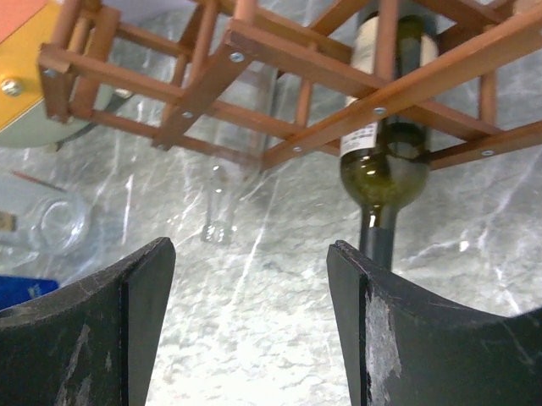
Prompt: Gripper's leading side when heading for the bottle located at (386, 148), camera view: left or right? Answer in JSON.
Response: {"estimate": "right"}

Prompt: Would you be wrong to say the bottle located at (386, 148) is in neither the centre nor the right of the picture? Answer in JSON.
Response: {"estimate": "yes"}

